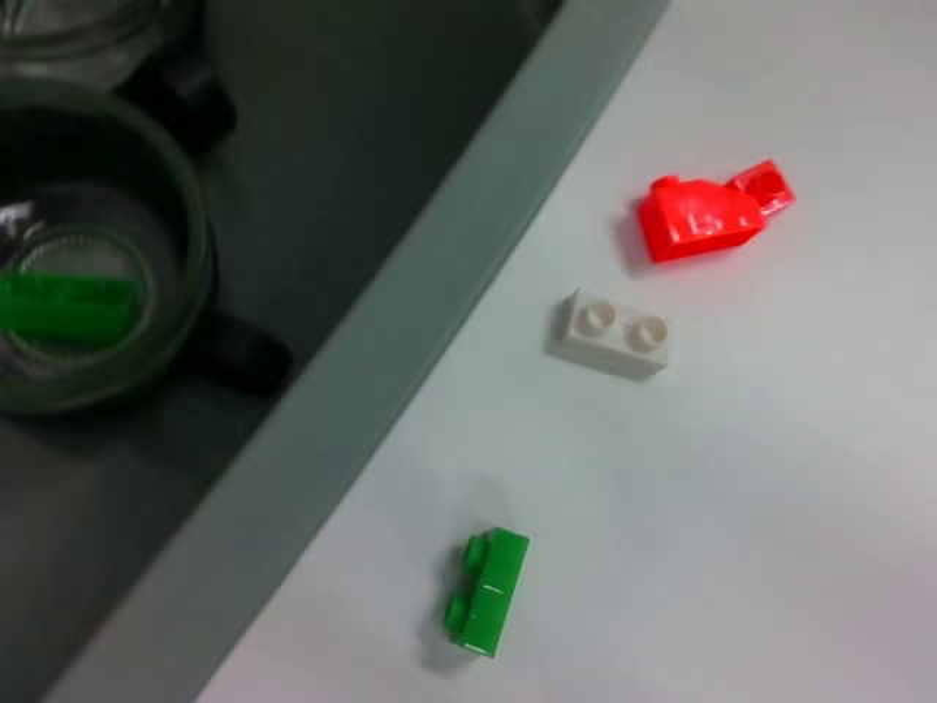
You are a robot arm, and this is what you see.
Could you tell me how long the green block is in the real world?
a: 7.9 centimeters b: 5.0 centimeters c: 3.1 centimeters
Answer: c
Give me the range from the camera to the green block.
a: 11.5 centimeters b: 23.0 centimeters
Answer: b
